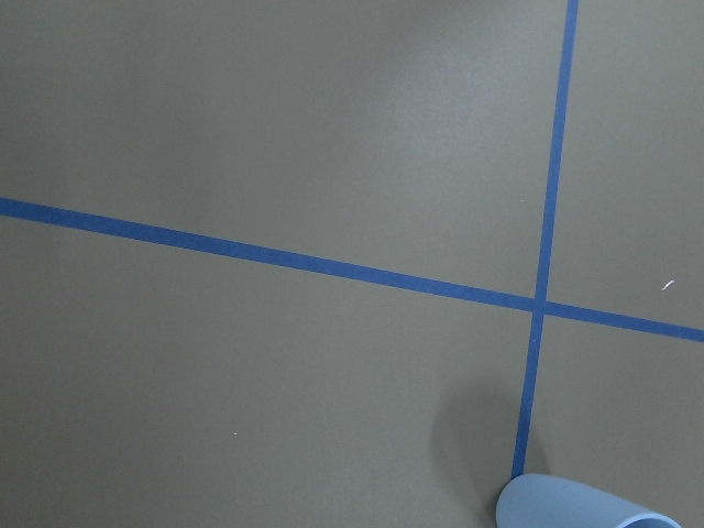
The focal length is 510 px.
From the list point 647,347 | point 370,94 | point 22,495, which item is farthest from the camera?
point 647,347

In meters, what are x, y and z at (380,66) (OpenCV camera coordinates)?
(0.019, -0.138, 0.352)

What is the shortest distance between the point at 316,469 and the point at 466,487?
11.1 centimetres

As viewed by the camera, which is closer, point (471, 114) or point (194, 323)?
point (194, 323)

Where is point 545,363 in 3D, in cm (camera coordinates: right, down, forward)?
(14.4, 7.2, 38.2)

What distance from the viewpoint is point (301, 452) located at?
0.328 m

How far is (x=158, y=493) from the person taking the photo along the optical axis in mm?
303

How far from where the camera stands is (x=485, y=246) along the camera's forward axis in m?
0.371

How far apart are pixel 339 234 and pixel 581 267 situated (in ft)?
0.637

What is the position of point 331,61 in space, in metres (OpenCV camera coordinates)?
(-0.014, -0.138, 0.343)

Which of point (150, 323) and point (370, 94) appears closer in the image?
point (150, 323)

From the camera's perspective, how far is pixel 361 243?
0.344 metres

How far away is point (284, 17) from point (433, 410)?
283 mm

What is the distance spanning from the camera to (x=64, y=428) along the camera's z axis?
0.951 ft

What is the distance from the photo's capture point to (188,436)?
1.013ft

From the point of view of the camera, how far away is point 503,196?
14.83 inches

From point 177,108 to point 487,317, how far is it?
251mm

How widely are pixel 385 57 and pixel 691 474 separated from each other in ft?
1.351

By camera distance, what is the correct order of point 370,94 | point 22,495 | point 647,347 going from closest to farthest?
point 22,495 < point 370,94 < point 647,347

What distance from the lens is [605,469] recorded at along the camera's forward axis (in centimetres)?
39.4

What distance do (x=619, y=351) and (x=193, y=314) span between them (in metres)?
0.322

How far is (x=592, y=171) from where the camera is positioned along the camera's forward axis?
40.1cm
